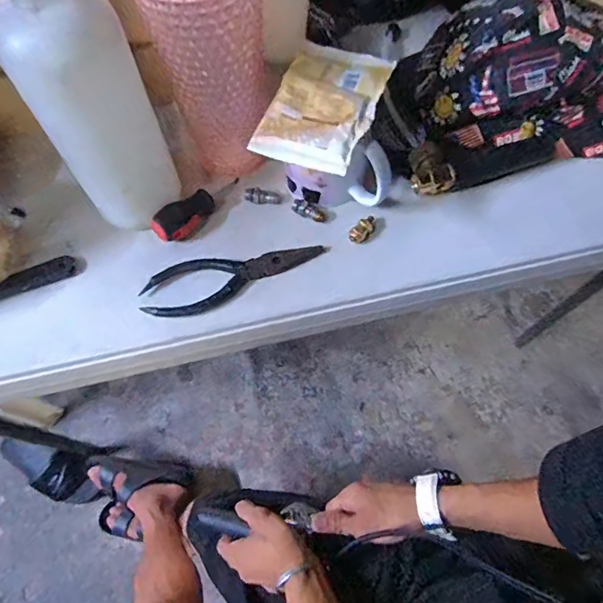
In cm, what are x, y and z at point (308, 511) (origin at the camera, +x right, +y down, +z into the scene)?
(0.8, 22.9, 49.8)

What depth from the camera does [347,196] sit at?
44.7 centimetres

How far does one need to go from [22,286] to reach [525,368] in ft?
3.561

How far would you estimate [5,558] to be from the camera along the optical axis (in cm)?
97.2

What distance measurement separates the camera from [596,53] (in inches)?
15.76

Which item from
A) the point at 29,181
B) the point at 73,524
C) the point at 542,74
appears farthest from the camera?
the point at 73,524

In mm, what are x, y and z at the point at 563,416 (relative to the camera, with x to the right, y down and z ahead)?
(611, 270, 1088)

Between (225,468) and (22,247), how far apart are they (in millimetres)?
754

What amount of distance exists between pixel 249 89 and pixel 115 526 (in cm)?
90.5

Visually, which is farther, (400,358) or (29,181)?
(400,358)

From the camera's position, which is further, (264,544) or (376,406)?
(376,406)

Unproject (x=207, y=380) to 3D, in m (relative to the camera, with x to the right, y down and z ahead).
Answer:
(-0.229, 0.193, 1.111)

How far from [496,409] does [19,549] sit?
1.111 meters

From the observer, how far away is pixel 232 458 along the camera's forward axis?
1046 millimetres

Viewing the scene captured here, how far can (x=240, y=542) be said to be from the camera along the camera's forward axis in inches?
19.48

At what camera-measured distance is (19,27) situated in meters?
0.287

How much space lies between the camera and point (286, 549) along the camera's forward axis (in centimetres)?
47.0

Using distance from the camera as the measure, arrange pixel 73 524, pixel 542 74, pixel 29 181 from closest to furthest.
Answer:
pixel 542 74
pixel 29 181
pixel 73 524

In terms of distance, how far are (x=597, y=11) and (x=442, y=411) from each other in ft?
2.778

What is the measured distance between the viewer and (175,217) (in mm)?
425

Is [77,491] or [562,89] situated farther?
[77,491]

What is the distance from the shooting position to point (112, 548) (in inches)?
38.84

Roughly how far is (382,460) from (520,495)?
64.2cm
